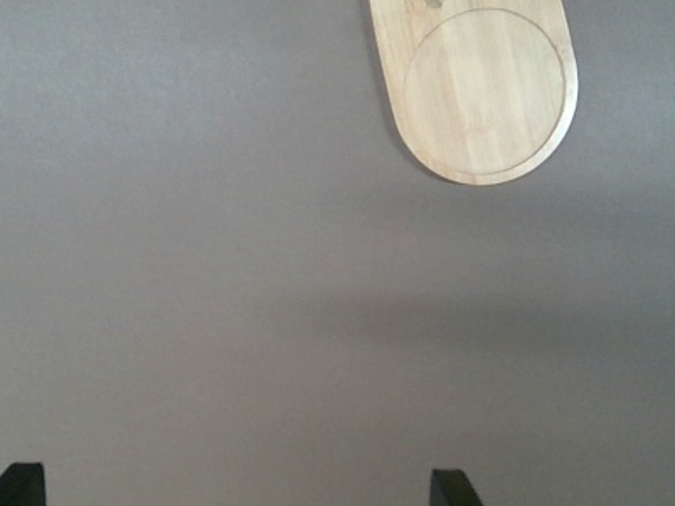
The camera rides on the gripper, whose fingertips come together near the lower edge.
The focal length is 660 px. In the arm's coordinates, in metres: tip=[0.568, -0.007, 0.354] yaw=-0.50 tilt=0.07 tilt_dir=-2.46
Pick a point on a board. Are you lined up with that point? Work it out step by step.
Board: at (478, 69)
Spot straight below the gripper: (279, 265)
Error right in the image ≈ 0.152 m
Error up in the image ≈ 0.147 m
Image right, in the arm's axes = (cos(yaw), sin(yaw)) = (cos(-0.50), sin(-0.50)) = (0.878, -0.479)
Image up, in the arm's axes = (-sin(yaw), cos(yaw)) = (0.479, 0.878)
Move = error right × image right + error up × image up = 0.152 × (0.878, -0.479) + 0.147 × (0.479, 0.878) = (0.204, 0.056) m
New position = tip + move = (0.568, -0.007) + (0.204, 0.056) = (0.772, 0.049) m
Length of the move = √(0.204² + 0.056²) = 0.212 m
Lined up (within 0.02 m)? 0.212 ≥ 0.02, so no
